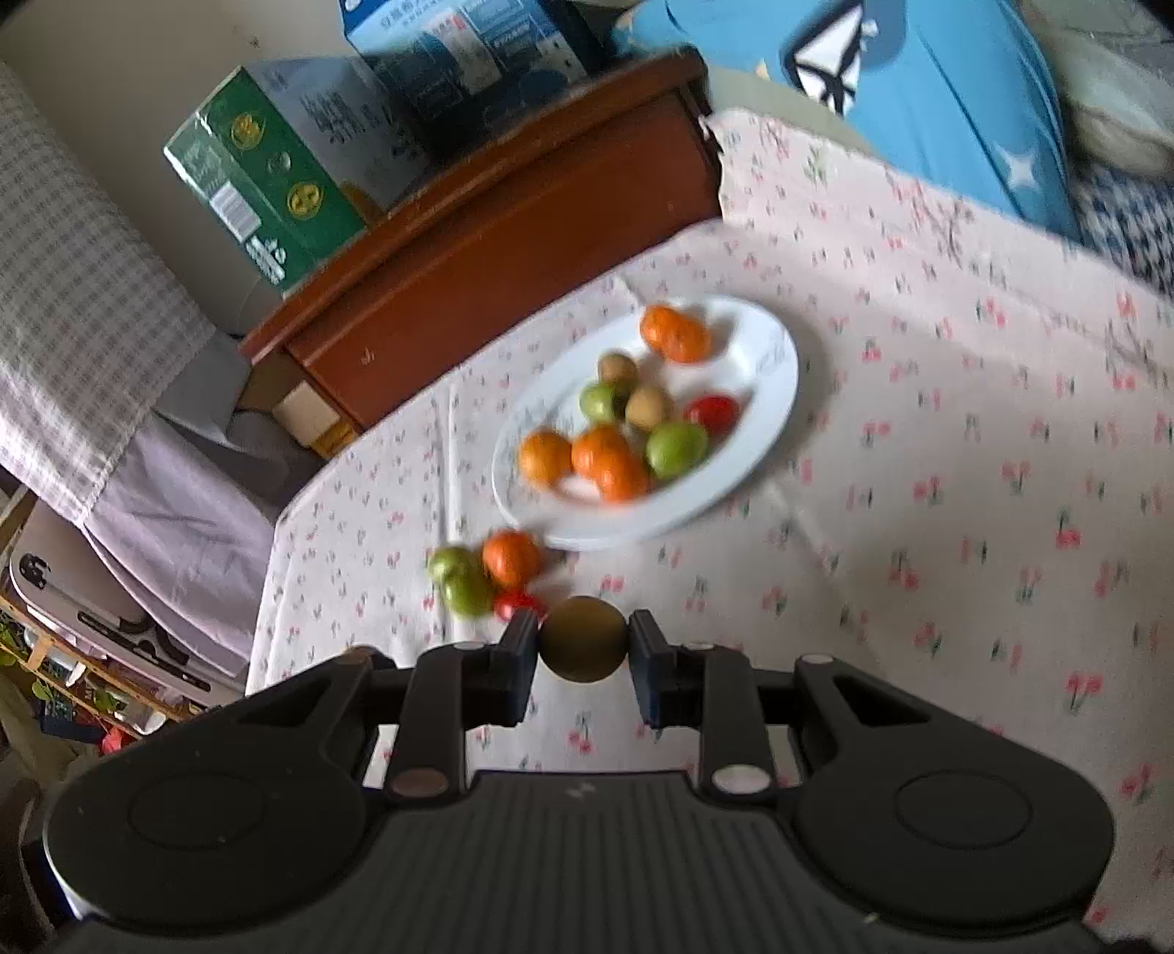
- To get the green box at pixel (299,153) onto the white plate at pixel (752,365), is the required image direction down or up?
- Down.
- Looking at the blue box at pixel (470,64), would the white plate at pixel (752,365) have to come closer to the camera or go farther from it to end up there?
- Farther.
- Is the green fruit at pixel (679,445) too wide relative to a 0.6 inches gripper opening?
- Yes.
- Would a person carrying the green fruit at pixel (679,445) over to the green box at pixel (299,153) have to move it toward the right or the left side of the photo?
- Left.
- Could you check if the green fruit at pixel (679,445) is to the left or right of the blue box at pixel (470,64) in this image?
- Right.
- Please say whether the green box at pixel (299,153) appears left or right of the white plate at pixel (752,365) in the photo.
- Left.
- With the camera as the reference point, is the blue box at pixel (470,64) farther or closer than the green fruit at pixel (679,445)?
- Farther.
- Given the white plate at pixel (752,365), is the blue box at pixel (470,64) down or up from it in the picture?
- Up.
